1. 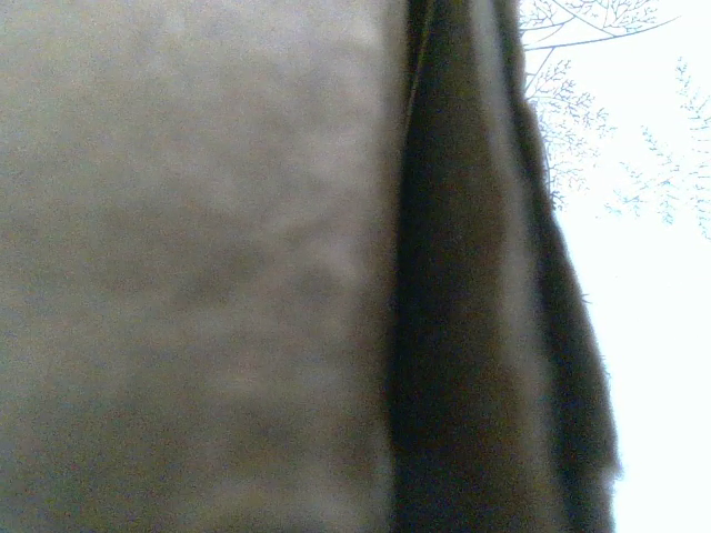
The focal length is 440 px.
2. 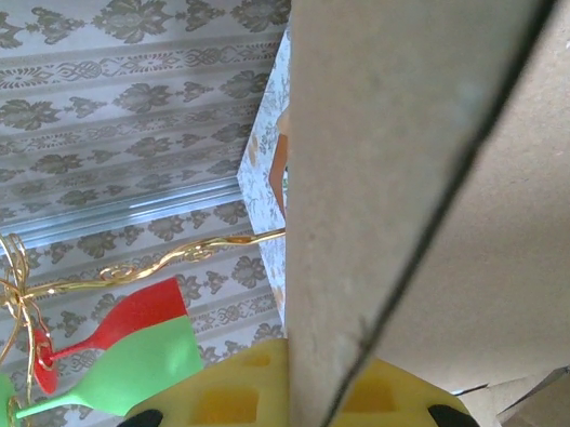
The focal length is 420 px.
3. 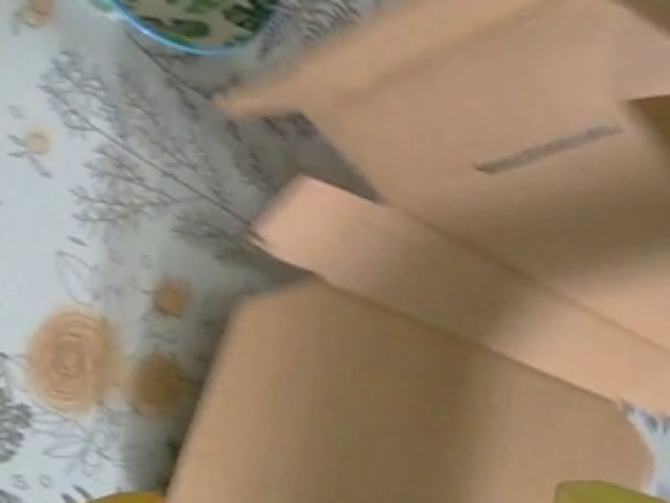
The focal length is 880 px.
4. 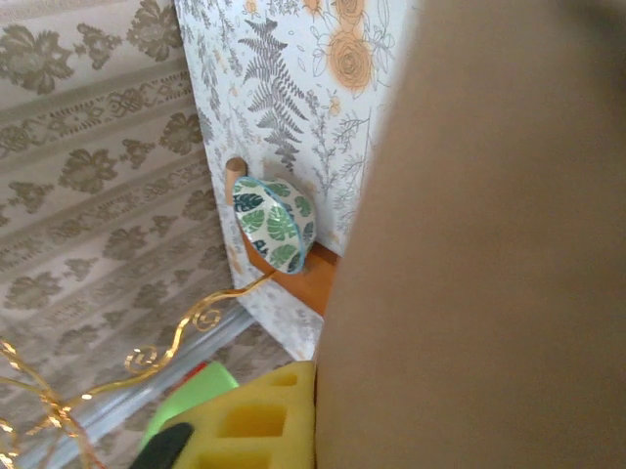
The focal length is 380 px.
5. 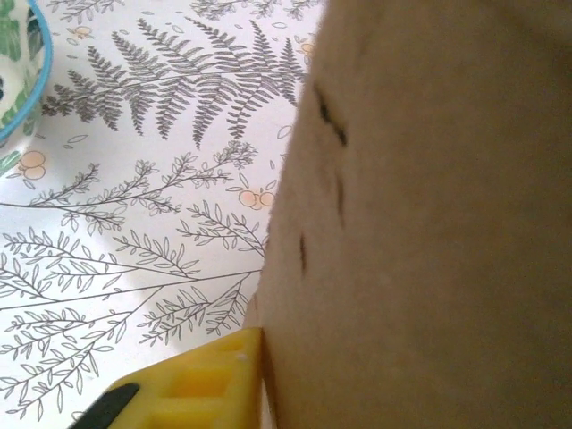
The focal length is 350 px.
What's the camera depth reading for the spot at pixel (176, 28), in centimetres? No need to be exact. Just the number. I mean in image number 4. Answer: 47
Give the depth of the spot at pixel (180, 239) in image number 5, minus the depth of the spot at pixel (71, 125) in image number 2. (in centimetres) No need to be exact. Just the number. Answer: -38
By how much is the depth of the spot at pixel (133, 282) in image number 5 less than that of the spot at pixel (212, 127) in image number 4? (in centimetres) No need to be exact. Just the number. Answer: 37
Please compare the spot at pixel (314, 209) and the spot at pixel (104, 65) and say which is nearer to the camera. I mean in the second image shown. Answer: spot at pixel (314, 209)
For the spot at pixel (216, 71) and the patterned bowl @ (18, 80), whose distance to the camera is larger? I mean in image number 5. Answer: spot at pixel (216, 71)
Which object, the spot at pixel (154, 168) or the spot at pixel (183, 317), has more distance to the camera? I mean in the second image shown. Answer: spot at pixel (154, 168)
